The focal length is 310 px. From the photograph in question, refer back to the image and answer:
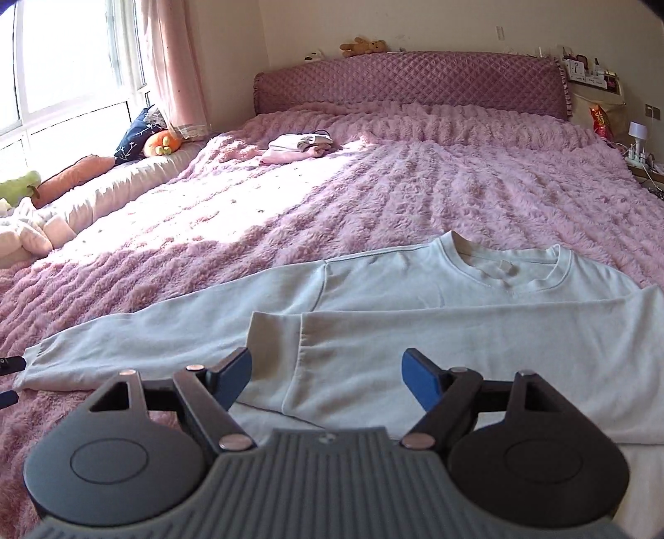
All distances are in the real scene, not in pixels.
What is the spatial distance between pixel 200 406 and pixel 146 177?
1.370m

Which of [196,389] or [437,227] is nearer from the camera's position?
[196,389]

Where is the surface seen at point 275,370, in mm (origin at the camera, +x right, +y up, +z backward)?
(-45, -81, -271)

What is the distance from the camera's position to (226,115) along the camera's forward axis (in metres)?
1.617

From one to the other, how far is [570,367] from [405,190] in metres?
0.550

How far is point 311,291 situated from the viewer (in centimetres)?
36.7

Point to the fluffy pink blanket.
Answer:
(374, 187)

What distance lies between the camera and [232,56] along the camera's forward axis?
5.096ft

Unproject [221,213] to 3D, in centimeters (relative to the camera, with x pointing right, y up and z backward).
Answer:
(-24.7, 15.7, -70.0)

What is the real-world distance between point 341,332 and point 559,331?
0.737 feet

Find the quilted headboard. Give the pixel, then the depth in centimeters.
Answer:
(411,86), 150.3 centimeters

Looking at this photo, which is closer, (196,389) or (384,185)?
(196,389)

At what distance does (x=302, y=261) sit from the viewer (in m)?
0.444

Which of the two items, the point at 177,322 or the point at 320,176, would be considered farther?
the point at 320,176

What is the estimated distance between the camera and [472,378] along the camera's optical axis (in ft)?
0.281

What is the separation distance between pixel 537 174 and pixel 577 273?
1.936 ft

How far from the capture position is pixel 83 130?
4.455ft

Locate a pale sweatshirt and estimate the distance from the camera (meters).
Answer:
[414, 315], 0.303 meters

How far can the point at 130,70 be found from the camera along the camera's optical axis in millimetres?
1450

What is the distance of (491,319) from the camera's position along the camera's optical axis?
0.923 ft
